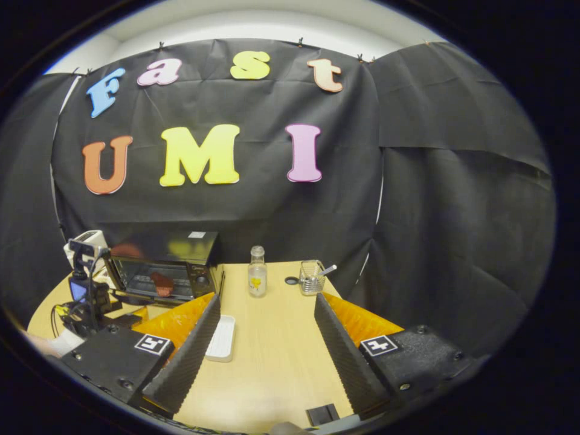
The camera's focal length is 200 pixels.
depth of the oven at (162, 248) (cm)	44.8
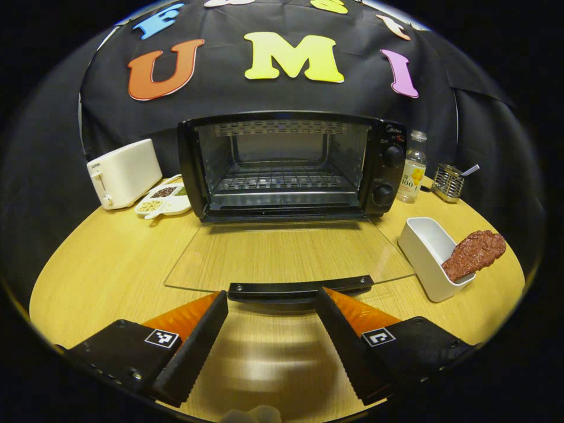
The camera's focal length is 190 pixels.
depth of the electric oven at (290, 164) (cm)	42.3
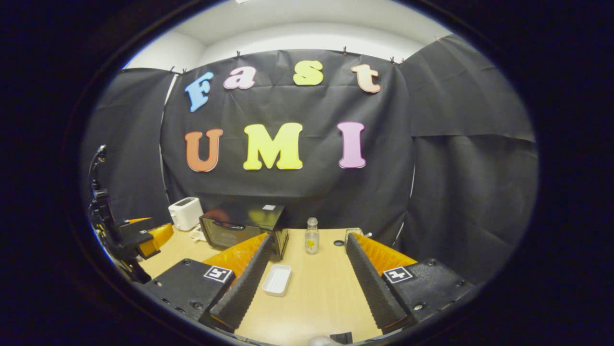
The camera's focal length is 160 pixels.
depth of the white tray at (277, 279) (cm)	39.3
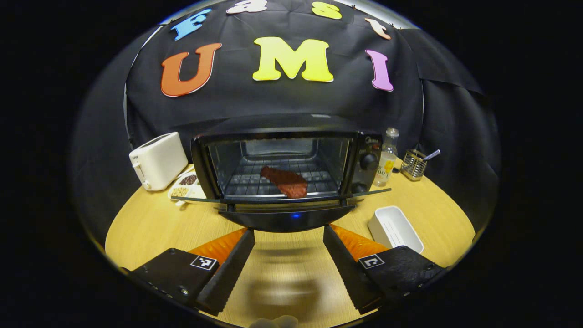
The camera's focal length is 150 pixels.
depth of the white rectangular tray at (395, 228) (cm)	20.4
